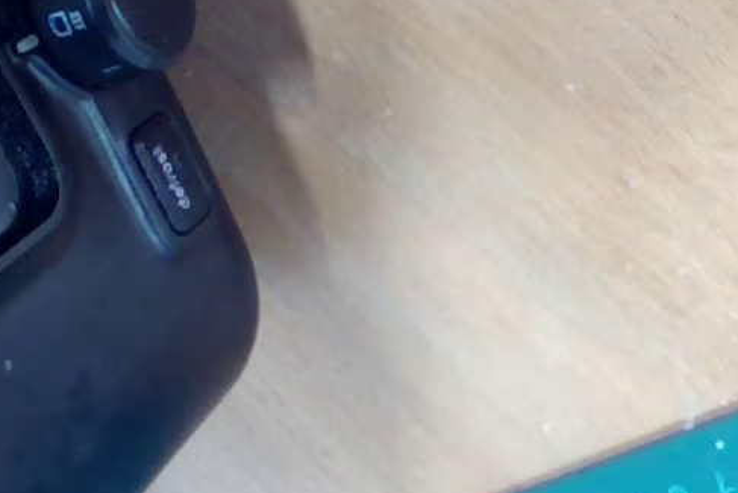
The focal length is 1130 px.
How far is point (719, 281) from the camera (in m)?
0.30
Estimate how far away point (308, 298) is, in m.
0.37
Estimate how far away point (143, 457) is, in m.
0.28
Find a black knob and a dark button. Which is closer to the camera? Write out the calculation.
Black knob: at (112, 0), depth ≈ 25.1 cm
Dark button: at (165, 160), depth ≈ 28.9 cm
Comparison: 25.1 < 28.9
Answer: black knob
